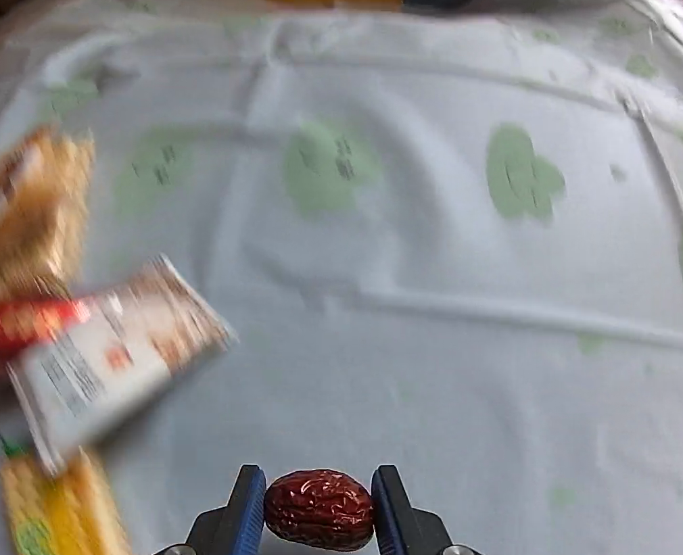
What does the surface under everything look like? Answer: A pale, creased cloth or sheet with green patches
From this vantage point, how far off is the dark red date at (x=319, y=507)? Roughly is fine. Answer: Close to 10 centimetres.
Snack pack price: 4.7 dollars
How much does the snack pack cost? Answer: 4.7 dollars
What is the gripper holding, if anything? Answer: It is holding a wrinkled, dark red dried date.
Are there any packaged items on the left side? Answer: Yes, there are several packaged items on the left.
